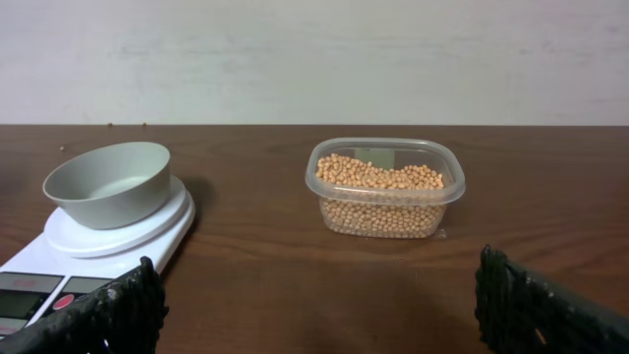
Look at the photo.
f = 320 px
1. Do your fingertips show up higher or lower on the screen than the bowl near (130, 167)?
The fingertips are lower in the frame.
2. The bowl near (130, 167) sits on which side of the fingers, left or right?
My answer: left.
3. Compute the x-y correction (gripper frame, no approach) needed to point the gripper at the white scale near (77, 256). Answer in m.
Shift 0.226 m left and 0.126 m down.
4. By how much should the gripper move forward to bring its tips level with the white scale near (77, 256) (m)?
Approx. 0.170 m.
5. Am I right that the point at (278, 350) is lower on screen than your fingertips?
Yes.
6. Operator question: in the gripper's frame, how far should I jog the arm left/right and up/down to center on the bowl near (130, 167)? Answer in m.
It's 0.221 m left and 0.080 m down in the gripper's frame.
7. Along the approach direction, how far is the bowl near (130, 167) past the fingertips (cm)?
About 27.9 cm.
